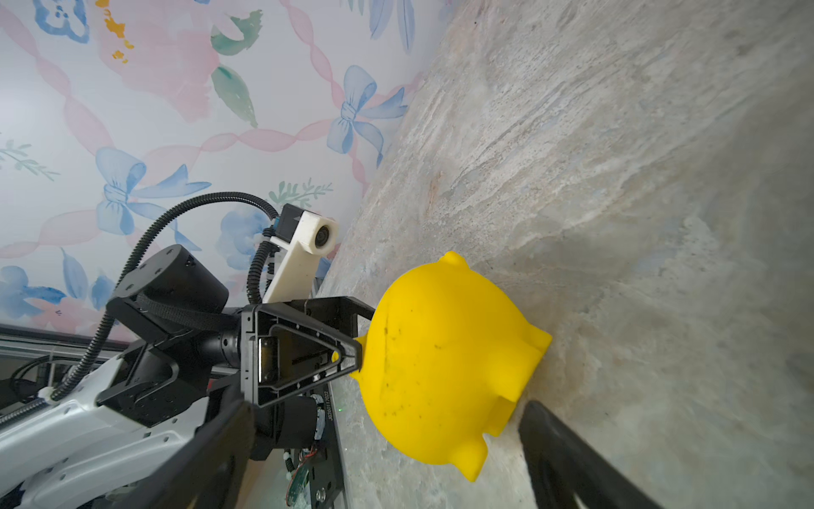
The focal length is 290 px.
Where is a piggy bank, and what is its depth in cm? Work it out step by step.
Position in the image: (453, 350)
Edges: (372, 321), (516, 401)
Span in the image = sqrt((516 - 372)**2 + (401 - 321)**2) = 165 px
Real span ~ 8.7 cm
Distance = focal length * real span / span in the image = 290 * 8.7 / 165 = 15.3 cm
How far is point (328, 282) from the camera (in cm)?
57.0
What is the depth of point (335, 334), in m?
0.186
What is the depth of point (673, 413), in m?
0.138
